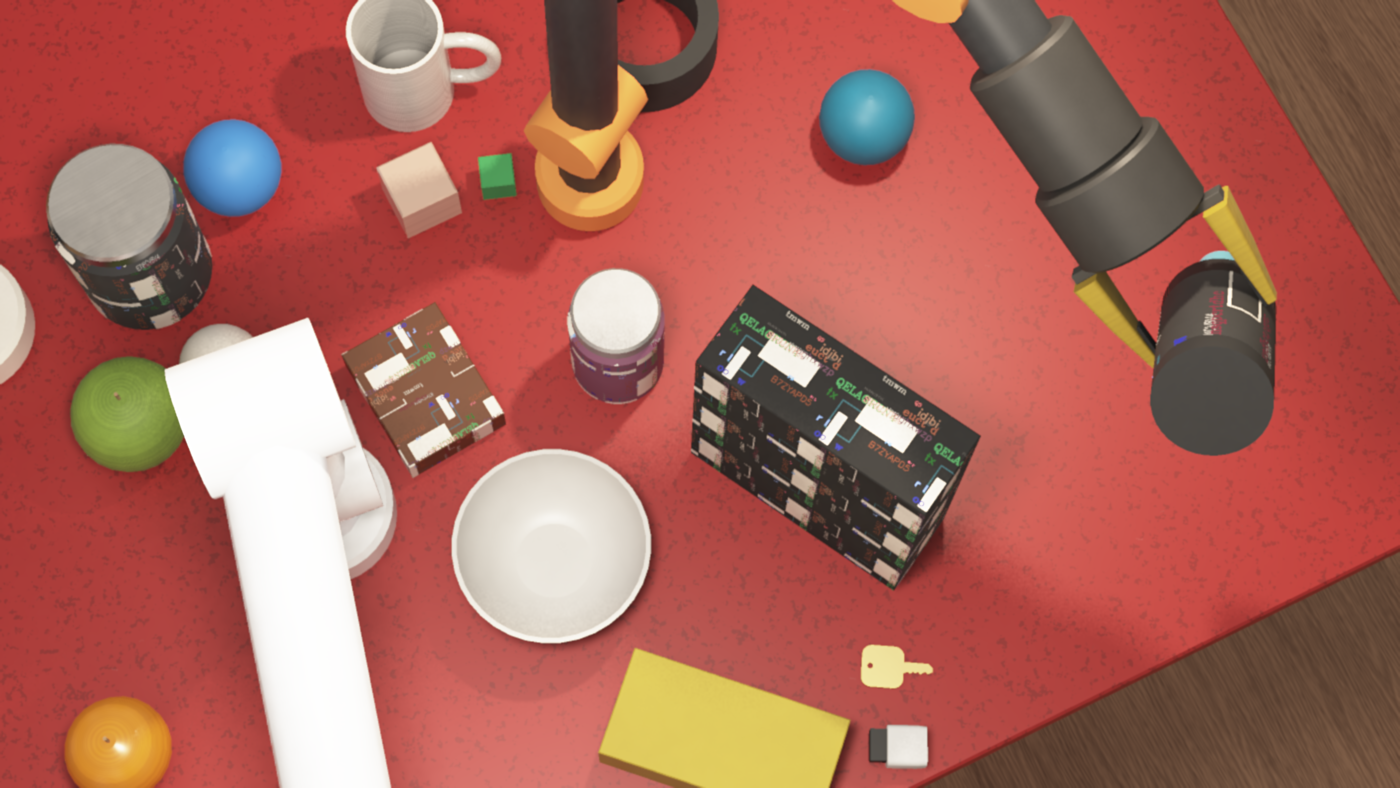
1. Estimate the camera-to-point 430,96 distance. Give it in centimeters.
172 centimetres
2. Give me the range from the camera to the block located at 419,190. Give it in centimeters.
170 centimetres
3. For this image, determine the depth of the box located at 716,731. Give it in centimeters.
159 centimetres
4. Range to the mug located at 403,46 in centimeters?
177 centimetres
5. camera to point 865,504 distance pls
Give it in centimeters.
153 centimetres
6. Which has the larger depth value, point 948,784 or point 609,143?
Point 948,784
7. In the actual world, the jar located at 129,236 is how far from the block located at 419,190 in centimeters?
21 centimetres
